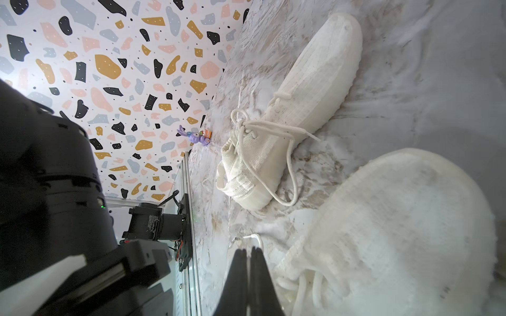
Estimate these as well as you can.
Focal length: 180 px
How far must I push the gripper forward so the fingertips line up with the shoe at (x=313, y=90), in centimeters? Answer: 13 centimeters
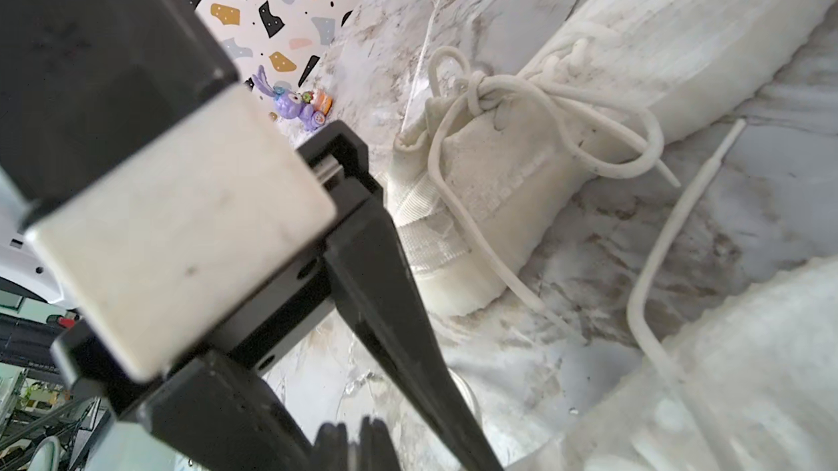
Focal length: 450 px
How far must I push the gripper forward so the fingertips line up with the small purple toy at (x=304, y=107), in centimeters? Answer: 43 centimeters
